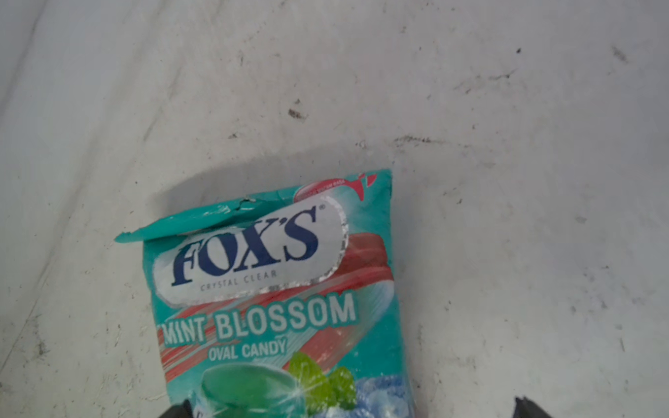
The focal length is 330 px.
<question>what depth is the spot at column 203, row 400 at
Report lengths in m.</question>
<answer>0.136 m</answer>
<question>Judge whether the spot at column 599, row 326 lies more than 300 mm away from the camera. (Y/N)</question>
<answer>N</answer>
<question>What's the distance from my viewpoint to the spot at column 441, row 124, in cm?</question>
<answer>14.9 cm</answer>
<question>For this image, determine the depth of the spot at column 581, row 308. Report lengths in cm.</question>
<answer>12.6 cm</answer>
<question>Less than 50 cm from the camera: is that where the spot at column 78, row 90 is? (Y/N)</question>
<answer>Y</answer>
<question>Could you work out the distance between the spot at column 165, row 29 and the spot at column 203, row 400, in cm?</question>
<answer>18.7 cm</answer>
